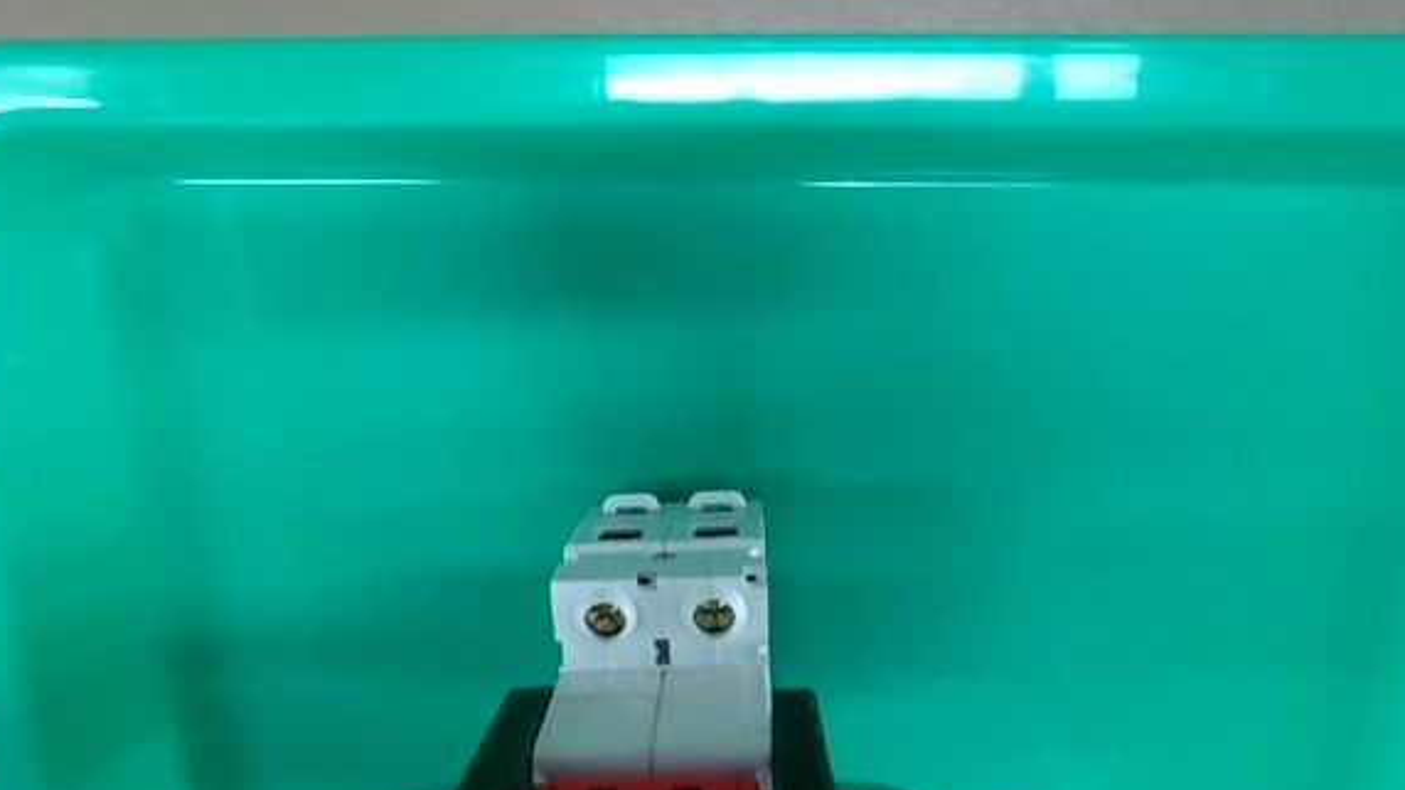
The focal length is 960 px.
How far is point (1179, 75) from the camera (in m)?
0.148
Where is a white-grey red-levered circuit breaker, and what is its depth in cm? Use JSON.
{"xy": [653, 746], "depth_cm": 13.8}
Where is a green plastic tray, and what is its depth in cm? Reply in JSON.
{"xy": [1091, 350], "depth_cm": 19.2}
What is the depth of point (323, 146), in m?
0.175
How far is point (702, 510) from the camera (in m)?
0.187
